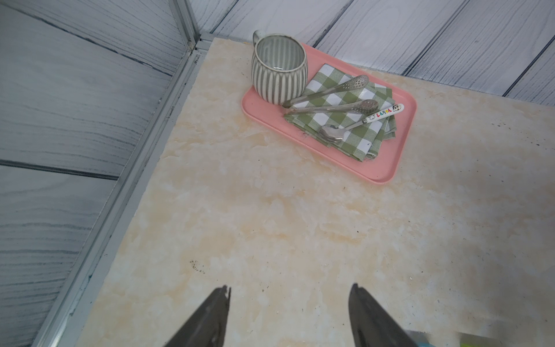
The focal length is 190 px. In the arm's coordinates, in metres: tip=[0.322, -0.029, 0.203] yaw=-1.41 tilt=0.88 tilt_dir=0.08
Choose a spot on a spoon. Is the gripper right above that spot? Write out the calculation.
Spoon: pixel (357, 82)
Spot straight below the gripper: (271, 279)
Offset right in the image: about 0.160 m
Offset up in the image: about 0.326 m
Image right, in the arm's axes = (cos(yaw), sin(yaw)) = (cos(-1.41), sin(-1.41)) = (0.160, -0.987)
Image up, in the arm's axes = (-sin(yaw), cos(yaw)) = (0.987, 0.160)
Move = offset right * image right + offset up * image up = 0.160 * (0.160, -0.987) + 0.326 * (0.987, 0.160) = (0.347, -0.106) m
Target = tip + move = (0.322, -0.029) + (0.347, -0.106) = (0.669, -0.135) m
Length of the move = sqrt(0.347^2 + (-0.106)^2) = 0.363 m
Lined up (within 0.02 m)? 0.363 >= 0.02, so no
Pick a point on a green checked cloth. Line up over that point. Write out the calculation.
Green checked cloth: pixel (361, 143)
Spot straight below the gripper: (271, 279)
Offset right in the image: about 0.154 m
Offset up in the image: about 0.203 m
Image right, in the arm's axes = (cos(yaw), sin(yaw)) = (cos(-1.41), sin(-1.41)) = (0.160, -0.987)
Image up, in the arm's axes = (-sin(yaw), cos(yaw)) = (0.987, 0.160)
Move = offset right * image right + offset up * image up = 0.154 * (0.160, -0.987) + 0.203 * (0.987, 0.160) = (0.225, -0.120) m
Target = tip + move = (0.322, -0.029) + (0.225, -0.120) = (0.547, -0.149) m
Length of the move = sqrt(0.225^2 + (-0.120)^2) = 0.255 m
Lined up before moving (within 0.02 m)? 0.255 >= 0.02, so no
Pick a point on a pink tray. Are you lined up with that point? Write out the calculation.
Pink tray: pixel (378, 170)
Spot straight below the gripper: (271, 279)
Offset right in the image: about 0.186 m
Offset up in the image: about 0.162 m
Image right, in the arm's axes = (cos(yaw), sin(yaw)) = (cos(-1.41), sin(-1.41)) = (0.160, -0.987)
Image up, in the arm's axes = (-sin(yaw), cos(yaw)) = (0.987, 0.160)
Move = offset right * image right + offset up * image up = 0.186 * (0.160, -0.987) + 0.162 * (0.987, 0.160) = (0.190, -0.158) m
Target = tip + move = (0.322, -0.029) + (0.190, -0.158) = (0.512, -0.187) m
Length of the move = sqrt(0.190^2 + (-0.158)^2) = 0.247 m
Lined up (within 0.02 m)? 0.247 >= 0.02, so no
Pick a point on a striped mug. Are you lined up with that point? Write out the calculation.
Striped mug: pixel (270, 71)
Spot straight below the gripper: (271, 279)
Offset right in the image: about -0.009 m
Offset up in the image: about 0.287 m
Image right, in the arm's axes = (cos(yaw), sin(yaw)) = (cos(-1.41), sin(-1.41)) = (0.160, -0.987)
Image up, in the arm's axes = (-sin(yaw), cos(yaw)) = (0.987, 0.160)
Move = offset right * image right + offset up * image up = -0.009 * (0.160, -0.987) + 0.287 * (0.987, 0.160) = (0.282, 0.055) m
Target = tip + move = (0.322, -0.029) + (0.282, 0.055) = (0.604, 0.026) m
Length of the move = sqrt(0.282^2 + 0.055^2) = 0.287 m
Lined up (within 0.02 m)? 0.287 >= 0.02, so no
